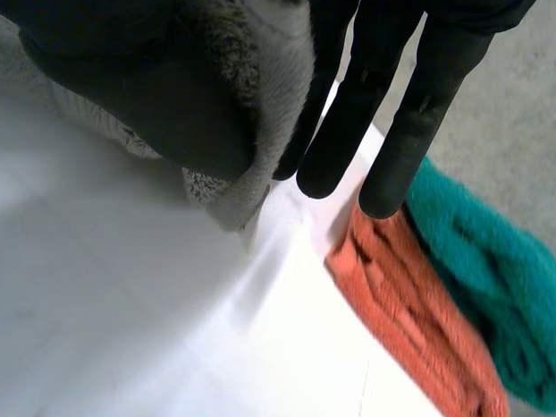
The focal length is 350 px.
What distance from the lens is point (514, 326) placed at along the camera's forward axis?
0.226 meters

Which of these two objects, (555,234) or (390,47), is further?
(555,234)

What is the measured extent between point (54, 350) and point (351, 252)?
191 mm

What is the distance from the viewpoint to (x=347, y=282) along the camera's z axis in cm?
25.6

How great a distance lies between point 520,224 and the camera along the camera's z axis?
1.989 feet

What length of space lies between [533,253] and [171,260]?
0.649 feet

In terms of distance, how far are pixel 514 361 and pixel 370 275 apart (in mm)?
107

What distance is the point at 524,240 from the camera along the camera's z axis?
0.659 feet

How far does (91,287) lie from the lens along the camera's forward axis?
0.141m

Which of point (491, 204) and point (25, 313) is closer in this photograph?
point (25, 313)

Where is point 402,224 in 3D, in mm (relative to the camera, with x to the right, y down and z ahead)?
(89, 11, 253)

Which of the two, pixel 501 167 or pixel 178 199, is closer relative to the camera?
pixel 178 199

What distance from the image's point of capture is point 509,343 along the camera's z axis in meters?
0.235

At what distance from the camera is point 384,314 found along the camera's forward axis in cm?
25.6

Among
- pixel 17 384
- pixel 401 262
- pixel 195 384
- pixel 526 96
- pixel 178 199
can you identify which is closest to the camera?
pixel 17 384

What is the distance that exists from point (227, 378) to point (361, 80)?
0.459 feet

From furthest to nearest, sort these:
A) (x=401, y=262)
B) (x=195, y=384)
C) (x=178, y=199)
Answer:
(x=401, y=262) → (x=178, y=199) → (x=195, y=384)

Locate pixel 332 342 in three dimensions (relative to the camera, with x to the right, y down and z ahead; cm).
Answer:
(3.5, 8.6, 22.6)

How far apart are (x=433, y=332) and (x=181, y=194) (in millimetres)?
204

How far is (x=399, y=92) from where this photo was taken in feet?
1.908

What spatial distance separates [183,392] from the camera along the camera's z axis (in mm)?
145

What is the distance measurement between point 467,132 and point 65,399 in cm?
62.3

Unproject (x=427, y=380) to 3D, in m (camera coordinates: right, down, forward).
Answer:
(0.110, 0.126, 0.257)
